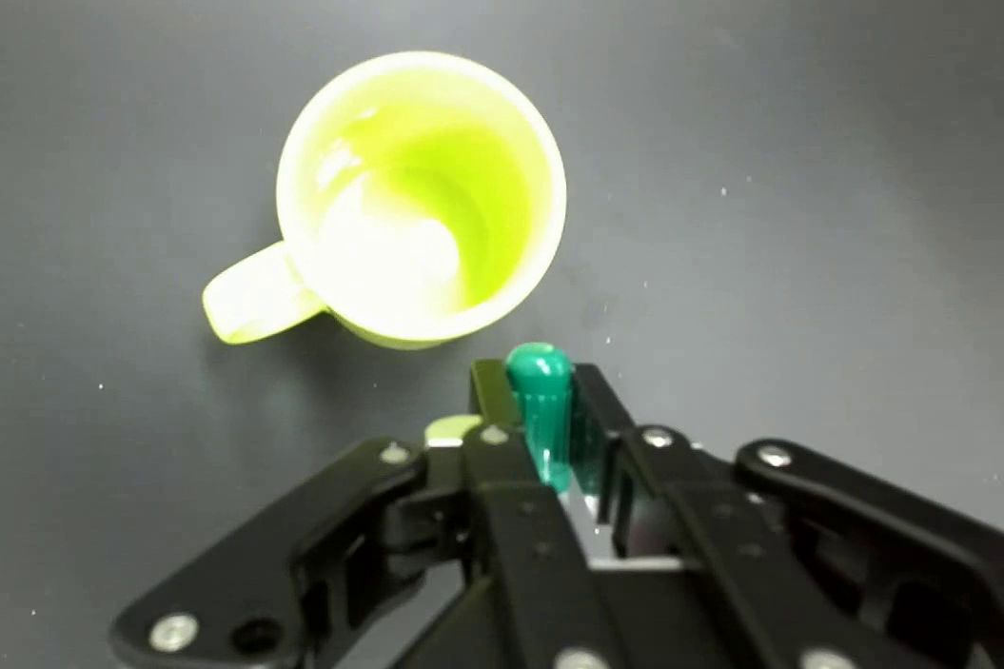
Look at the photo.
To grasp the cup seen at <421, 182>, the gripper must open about 0.083 meters.
